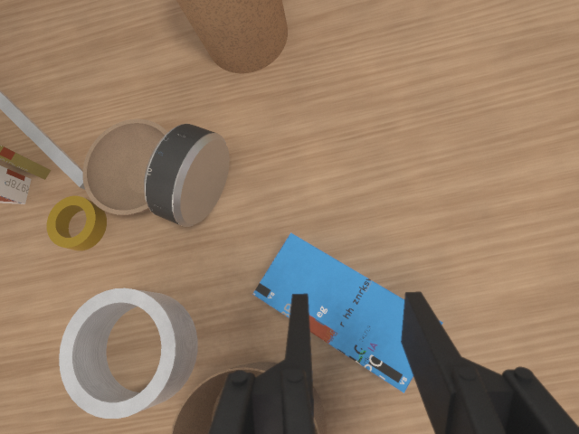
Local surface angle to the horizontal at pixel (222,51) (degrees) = 88 deg
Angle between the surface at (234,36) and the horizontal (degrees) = 89 deg
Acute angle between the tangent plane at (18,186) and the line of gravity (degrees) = 0 deg
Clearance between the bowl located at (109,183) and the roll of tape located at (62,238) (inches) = 0.4in
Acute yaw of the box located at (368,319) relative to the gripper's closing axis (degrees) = 33 deg
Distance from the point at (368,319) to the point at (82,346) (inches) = 9.3in
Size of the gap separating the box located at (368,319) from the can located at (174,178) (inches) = 3.3in
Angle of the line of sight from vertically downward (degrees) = 17 deg
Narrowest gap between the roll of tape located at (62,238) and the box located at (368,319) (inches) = 6.9in
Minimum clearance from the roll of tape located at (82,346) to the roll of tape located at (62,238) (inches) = 2.5in
